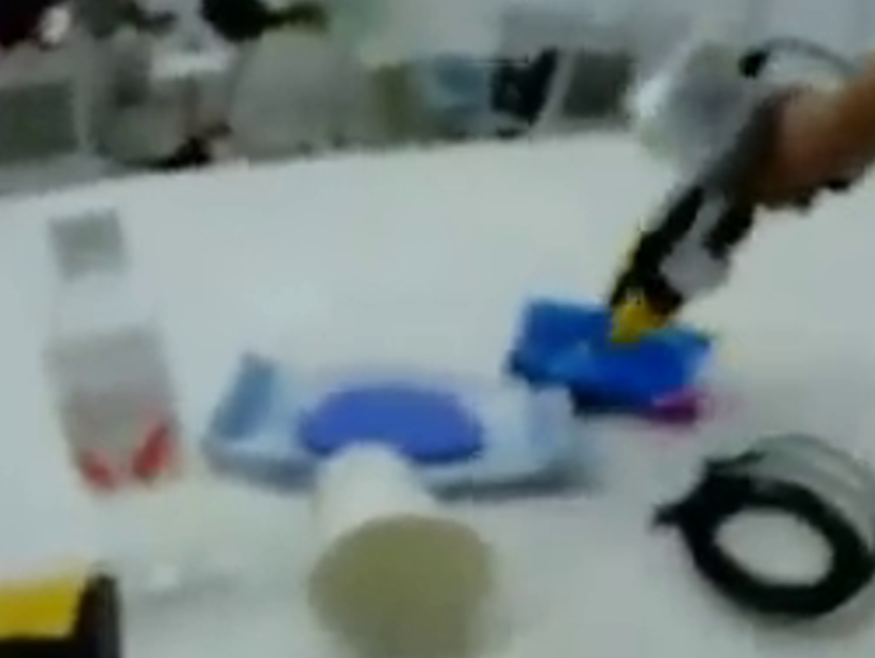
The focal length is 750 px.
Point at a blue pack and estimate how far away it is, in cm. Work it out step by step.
Position in the image: (614, 358)
Endpoints: (517, 340), (694, 383)
Size in the image = sqrt((694 - 517)**2 + (383 - 340)**2) = 182 px
Physical size ~ 12.2 cm
Distance from the camera = focal length * physical size / size in the image = 750 * 12.2 / 182 = 50.3 cm
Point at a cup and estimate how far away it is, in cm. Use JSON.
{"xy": [404, 568], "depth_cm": 26.9}
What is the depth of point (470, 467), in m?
0.403
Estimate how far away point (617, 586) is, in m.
0.328
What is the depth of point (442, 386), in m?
0.477
